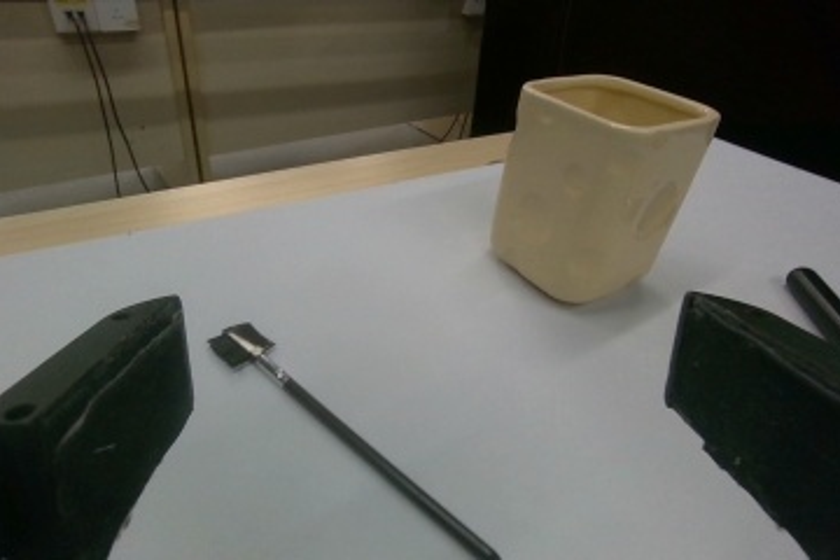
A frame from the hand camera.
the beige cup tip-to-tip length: 5.3 inches
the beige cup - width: 3.8 inches
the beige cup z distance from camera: 9.2 inches
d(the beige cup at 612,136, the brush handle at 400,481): 7.1 inches
